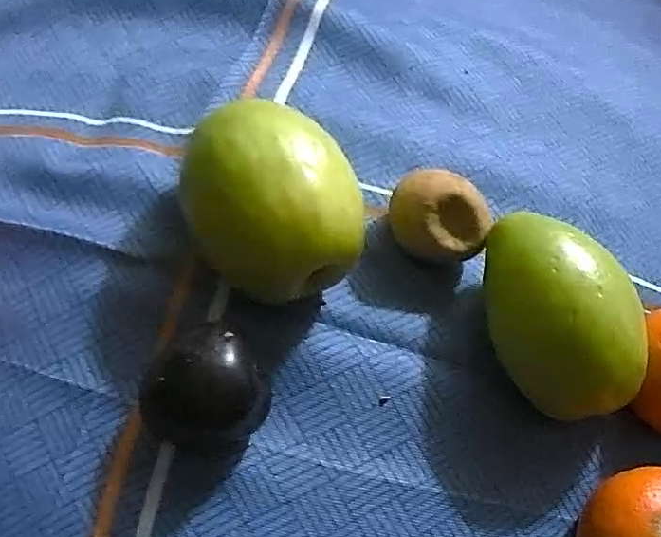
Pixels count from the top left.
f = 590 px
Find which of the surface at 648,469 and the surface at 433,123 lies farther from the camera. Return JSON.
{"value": "surface at 433,123"}

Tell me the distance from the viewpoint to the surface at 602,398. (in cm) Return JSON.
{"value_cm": 11.8}

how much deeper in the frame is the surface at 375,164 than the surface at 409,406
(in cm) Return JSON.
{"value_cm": 3.0}

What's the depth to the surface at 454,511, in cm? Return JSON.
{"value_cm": 12.3}

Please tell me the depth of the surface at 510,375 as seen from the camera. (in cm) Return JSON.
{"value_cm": 12.7}

